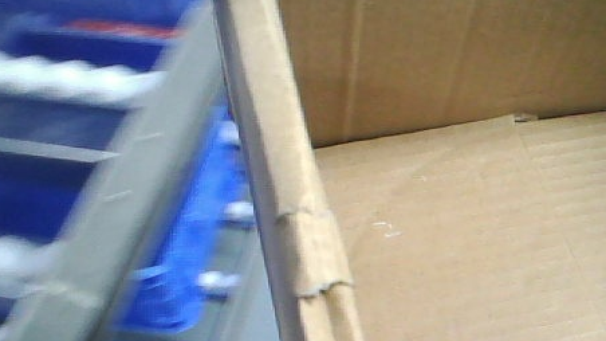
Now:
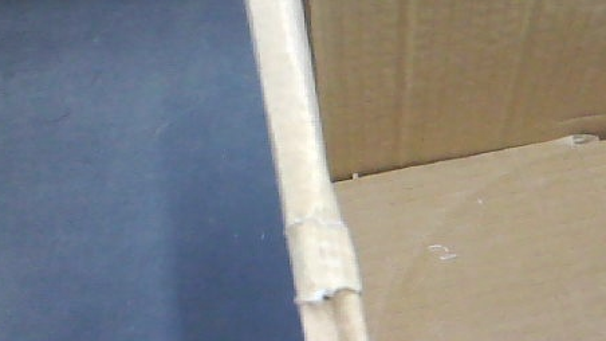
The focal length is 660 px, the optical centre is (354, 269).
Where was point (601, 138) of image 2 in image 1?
[540, 118]
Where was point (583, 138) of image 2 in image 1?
[523, 117]
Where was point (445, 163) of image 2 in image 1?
[387, 138]
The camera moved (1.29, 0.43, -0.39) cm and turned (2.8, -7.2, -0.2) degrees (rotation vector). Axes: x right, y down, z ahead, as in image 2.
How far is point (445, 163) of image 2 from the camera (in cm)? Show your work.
Same point in image 1: (387, 138)
Lens distortion: small
Without the rotation = (387, 138) rotated by (-2.8, 7.2, 0.2) degrees = (471, 170)
Disparity in x = 471 − 445 = 26 px
Pixels from centre = 471 − 354 = 117 px
Depth = (focal length × move right − pixels from centre × move ahead) ÷ disparity = (660 × 1.29 − 117 × (-0.39)) ÷ 26 = (851.4 − (-45.63)) ÷ 26 = 897.03 ÷ 26 = 34.5 cm
